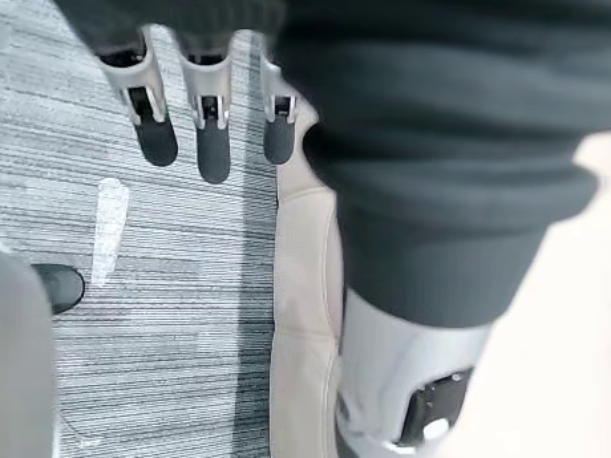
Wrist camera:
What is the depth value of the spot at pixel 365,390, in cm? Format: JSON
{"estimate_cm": 7.5}
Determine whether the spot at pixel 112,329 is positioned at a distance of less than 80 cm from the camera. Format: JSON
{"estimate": true}
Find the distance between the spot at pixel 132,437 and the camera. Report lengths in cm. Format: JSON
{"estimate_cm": 54.8}
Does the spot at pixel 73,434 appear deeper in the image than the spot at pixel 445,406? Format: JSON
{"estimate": true}
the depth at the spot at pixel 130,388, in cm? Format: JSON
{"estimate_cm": 55.4}
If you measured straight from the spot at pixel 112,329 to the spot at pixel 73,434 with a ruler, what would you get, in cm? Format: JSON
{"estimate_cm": 14.5}
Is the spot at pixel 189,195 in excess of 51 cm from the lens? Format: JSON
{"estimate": true}
